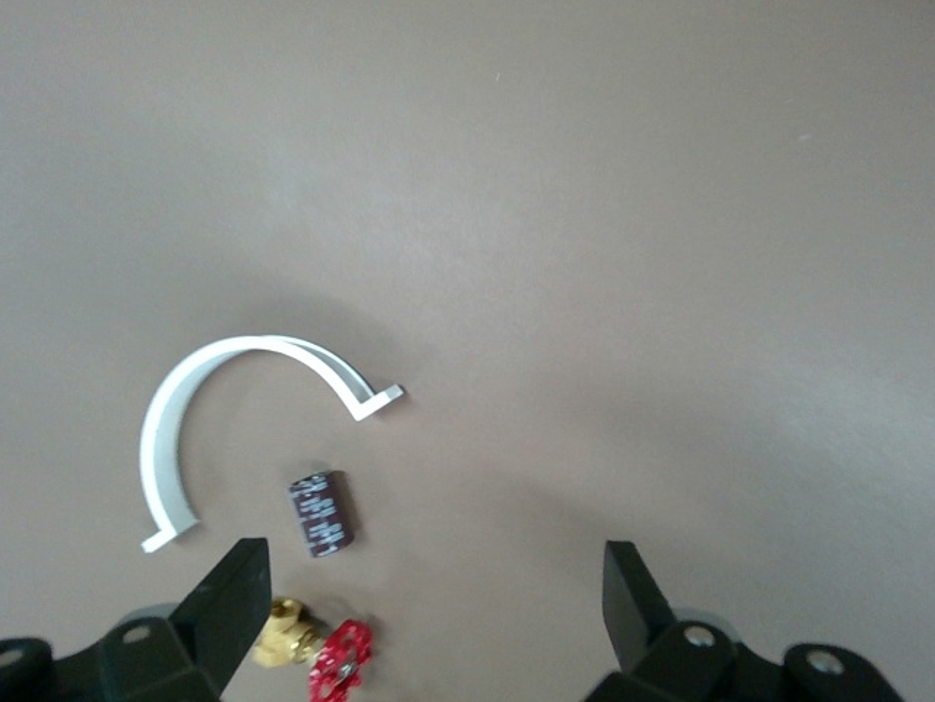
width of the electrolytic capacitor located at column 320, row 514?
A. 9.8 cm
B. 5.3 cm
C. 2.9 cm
C
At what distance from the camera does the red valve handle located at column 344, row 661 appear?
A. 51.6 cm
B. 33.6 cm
B
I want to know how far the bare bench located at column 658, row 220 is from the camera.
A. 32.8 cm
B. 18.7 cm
A
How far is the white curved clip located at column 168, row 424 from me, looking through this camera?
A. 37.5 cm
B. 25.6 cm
A
